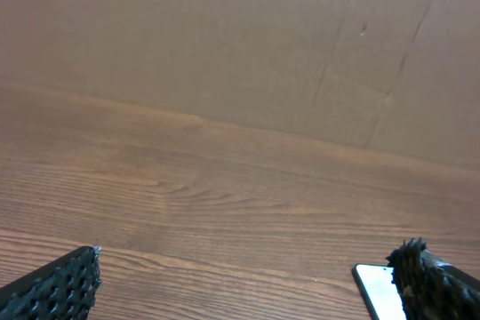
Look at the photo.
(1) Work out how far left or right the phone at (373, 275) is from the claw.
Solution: 14.9 cm right
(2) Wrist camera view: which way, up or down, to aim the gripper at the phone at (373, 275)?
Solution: down
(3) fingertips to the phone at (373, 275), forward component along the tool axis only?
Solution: about 16.0 cm
